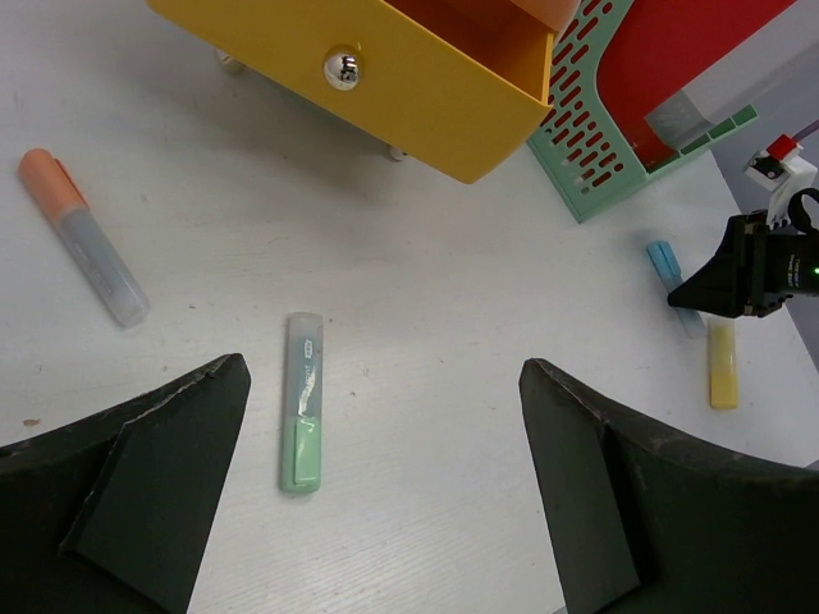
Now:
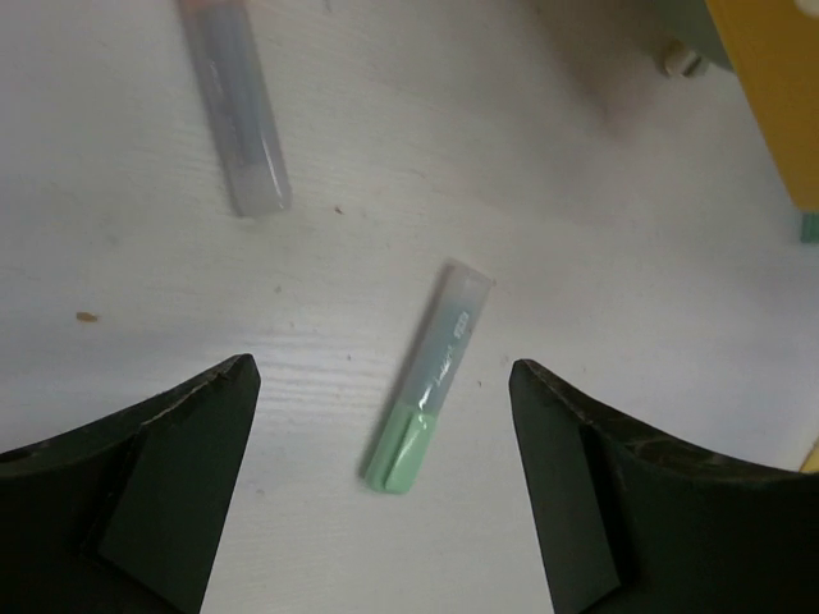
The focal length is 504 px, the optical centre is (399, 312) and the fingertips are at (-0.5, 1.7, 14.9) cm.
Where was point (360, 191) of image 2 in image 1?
[203, 291]
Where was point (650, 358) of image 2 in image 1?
[496, 337]
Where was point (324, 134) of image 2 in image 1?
[164, 265]
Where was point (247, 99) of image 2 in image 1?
[104, 257]
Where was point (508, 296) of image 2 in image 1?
[347, 326]
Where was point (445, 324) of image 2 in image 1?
[298, 353]
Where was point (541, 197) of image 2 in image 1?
[342, 256]
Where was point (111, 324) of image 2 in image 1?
[51, 421]
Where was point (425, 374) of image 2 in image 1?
[296, 391]
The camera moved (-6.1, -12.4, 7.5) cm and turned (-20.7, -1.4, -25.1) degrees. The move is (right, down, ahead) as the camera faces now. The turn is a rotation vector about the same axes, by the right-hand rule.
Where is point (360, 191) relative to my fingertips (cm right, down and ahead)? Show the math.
In image 1: (203, 291)
Lens distortion: small
With the camera's turn undone = (203, 291) rotated by (20.7, 1.4, 25.1) degrees = (267, 13)
Disparity in y = 13 - 191 = -178 px
Pixels from centre = 13 - 312 = -299 px
Depth = (focal length × move down - pixels from centre × move ahead) / disparity = (504 × (-12.4) - (-299) × 7.5) / (-178) = (-6249.6 - (-2242.5)) / (-178) = -4007.1 / (-178) = 22.5 cm
Right of the camera = (x - centre x) × depth / focal length = (360 - 399) × 22.5 / 504 = -1.7 cm
Down from the camera = (y - centre y) × depth / focal length = (191 - 312) × 22.5 / 504 = -5.4 cm
From the fingertips = (right, down, depth) - fingertips = (-1.7, -5.4, 22.5) - (-0.5, 1.7, 14.9) = (-1.2, -7.1, 7.6) cm
Would closing now pinch that exact spot? no
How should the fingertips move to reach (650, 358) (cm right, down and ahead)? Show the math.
In image 1: (496, 337)
Lens distortion: small
With the camera's turn undone = (496, 337) rotated by (20.7, 1.4, 25.1) degrees = (532, 200)
Disparity in y = 200 - 358 = -158 px
Pixels from centre = 200 - 312 = -112 px
Depth = (focal length × move down - pixels from centre × move ahead) / disparity = (504 × (-12.4) - (-112) × 7.5) / (-158) = (-6249.6 - (-840)) / (-158) = -5409.6 / (-158) = 34.2 cm
Right of the camera ≈ 17.2 cm
Down from the camera ≈ 3.2 cm
From the fingertips = (right, down, depth) - fingertips = (17.2, 3.2, 34.2) - (-0.5, 1.7, 14.9) = (17.7, 1.5, 19.3) cm
Would closing now pinch that exact spot? no
